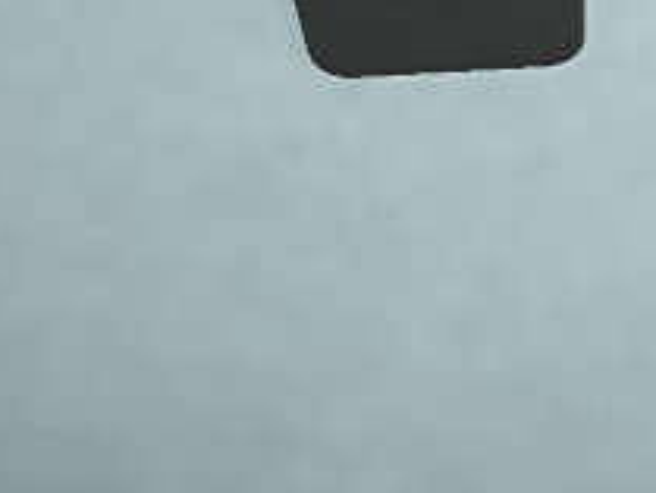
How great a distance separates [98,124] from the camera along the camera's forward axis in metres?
0.398

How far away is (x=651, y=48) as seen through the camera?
34.9 centimetres

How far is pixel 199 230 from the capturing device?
1.427 ft

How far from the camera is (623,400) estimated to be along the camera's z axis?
49.3 cm

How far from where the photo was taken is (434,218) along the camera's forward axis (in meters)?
0.416

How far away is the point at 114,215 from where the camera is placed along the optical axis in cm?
43.3
